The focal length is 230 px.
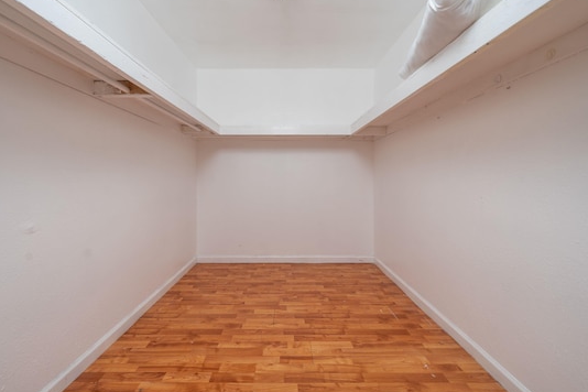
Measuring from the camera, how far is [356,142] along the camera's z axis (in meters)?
3.09

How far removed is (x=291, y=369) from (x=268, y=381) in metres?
0.15

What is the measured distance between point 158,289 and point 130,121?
1.49 metres

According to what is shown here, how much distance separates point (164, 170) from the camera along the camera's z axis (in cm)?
218

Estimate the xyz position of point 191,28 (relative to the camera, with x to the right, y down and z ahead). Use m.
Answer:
(-0.98, -1.59, 2.03)

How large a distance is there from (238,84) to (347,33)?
144 centimetres

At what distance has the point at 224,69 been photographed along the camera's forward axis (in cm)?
287

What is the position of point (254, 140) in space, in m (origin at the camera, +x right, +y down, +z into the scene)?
(-0.54, -0.75, 2.99)

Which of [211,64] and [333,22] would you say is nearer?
[333,22]

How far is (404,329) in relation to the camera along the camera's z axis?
1828mm

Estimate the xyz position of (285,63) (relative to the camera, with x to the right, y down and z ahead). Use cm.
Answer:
(-12, -164, 275)

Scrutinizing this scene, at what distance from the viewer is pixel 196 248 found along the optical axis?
10.0 ft

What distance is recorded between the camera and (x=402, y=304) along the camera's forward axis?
86.0 inches

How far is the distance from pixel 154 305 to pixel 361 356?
5.63ft

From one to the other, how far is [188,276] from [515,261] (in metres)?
2.78

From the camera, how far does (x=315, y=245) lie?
3.16 m

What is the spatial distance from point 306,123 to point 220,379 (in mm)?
2659

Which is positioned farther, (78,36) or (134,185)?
(134,185)

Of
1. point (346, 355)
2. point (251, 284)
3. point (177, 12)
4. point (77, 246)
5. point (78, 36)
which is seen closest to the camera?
point (78, 36)

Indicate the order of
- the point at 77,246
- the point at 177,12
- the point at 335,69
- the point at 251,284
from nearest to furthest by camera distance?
the point at 77,246 < the point at 177,12 < the point at 251,284 < the point at 335,69

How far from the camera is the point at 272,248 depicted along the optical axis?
3.14 metres

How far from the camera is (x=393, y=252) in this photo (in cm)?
265
